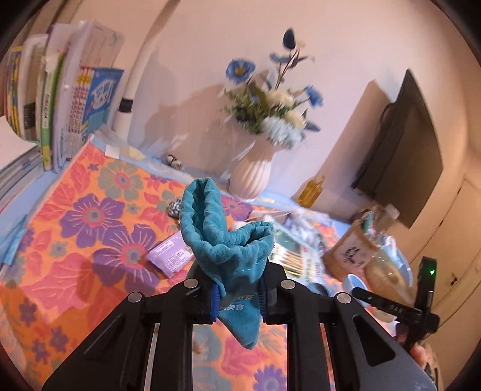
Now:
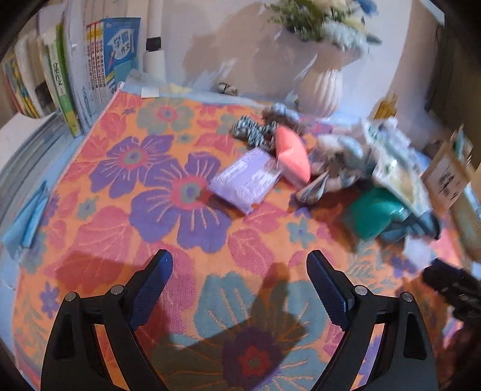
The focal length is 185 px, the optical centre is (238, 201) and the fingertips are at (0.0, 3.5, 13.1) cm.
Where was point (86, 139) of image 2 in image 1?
[57, 182]
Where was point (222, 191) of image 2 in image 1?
[155, 261]
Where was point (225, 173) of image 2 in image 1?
[158, 248]
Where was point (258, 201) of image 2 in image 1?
[177, 270]
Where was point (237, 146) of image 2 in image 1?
[170, 224]
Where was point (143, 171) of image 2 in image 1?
[101, 231]
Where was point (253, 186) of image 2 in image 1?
[175, 261]
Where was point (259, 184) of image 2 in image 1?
[179, 259]
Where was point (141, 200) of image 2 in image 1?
[100, 254]
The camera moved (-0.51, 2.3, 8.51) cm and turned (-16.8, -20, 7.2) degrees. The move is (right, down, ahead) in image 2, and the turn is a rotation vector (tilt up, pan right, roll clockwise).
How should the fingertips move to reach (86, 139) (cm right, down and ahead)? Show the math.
Match in image 1: (57, 182)
Lens distortion: too large to triangulate
Depth ≈ 19.2 cm
Right of the camera ≈ -22.5 cm
Down from the camera ≈ -9.1 cm
From the fingertips = (right, down, depth) − fingertips = (-22.5, -9.1, 19.2) − (0.0, 3.5, 13.1) = (-22.5, -12.6, 6.1) cm
Is that point where the fingertips would close? no
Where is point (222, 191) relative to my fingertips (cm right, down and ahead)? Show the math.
Match in image 1: (155, 261)
Lens distortion: too large to triangulate
Depth ≈ 14.7 cm
Right of the camera = (x − centre x) × depth / focal length = (222 − 238) × 14.7 / 185 = -1.3 cm
Down from the camera = (y − centre y) × depth / focal length = (191 − 201) × 14.7 / 185 = -0.8 cm
From the fingertips = (right, down, depth) − fingertips = (-1.3, -0.8, 14.7) − (0.0, 3.5, 13.1) = (-1.3, -4.3, 1.6) cm
Is that point where the fingertips would close? no
